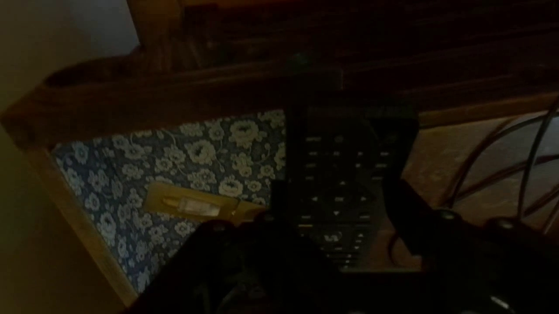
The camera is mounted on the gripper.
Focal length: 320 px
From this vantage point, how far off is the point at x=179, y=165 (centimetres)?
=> 24.5 cm
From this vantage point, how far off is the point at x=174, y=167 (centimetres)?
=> 24.6 cm
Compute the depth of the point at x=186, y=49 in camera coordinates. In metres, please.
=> 0.188 m
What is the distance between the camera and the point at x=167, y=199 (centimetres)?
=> 25.8 cm
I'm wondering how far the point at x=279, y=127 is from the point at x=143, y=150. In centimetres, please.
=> 10.1 cm
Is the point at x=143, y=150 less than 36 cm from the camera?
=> Yes
